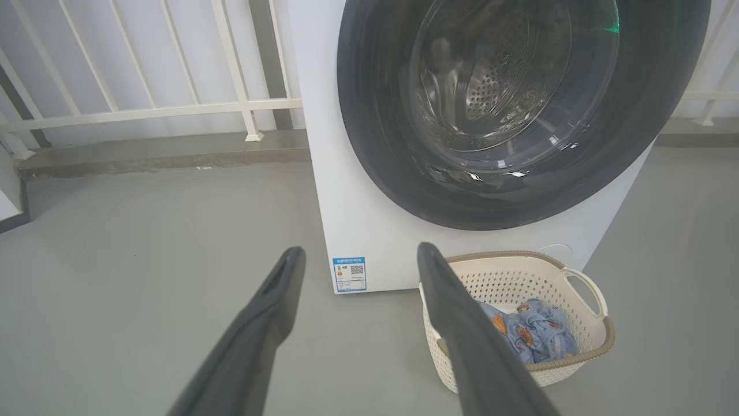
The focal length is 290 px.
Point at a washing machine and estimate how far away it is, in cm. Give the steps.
Pixel: (488, 104)
Edges: (309, 146), (650, 146)
Size in pixels = 650 - 309 = 341 px
True size ≈ 50.1 cm
Distance from the camera = focal length · true size / size in pixels = 290 · 50.1 / 341 = 42.6 cm
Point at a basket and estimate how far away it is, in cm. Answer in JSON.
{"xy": [506, 278], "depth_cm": 58.1}
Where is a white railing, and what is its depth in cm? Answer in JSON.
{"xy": [245, 106], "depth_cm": 110.9}
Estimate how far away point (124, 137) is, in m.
1.222
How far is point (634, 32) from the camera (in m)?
0.340
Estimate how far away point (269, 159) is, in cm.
115.6
